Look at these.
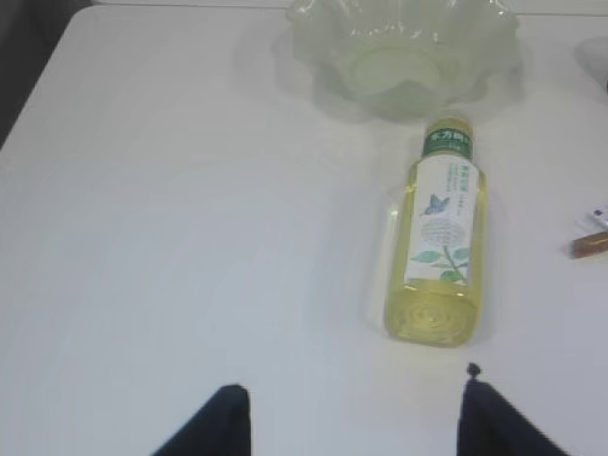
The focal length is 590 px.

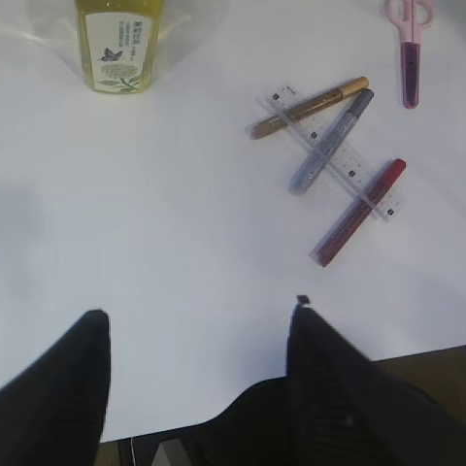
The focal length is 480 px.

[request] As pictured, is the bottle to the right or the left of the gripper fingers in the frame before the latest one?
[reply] right
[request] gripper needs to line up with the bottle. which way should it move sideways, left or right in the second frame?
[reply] left
